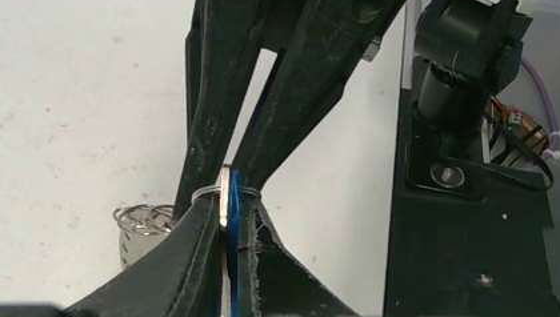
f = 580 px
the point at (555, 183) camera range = 54.2 cm
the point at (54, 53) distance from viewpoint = 61.8 cm
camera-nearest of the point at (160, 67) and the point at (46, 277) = the point at (46, 277)
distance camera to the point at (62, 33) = 64.5 cm
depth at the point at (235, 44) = 15.3 cm
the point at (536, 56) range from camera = 68.5 cm
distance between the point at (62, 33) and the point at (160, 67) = 13.2 cm
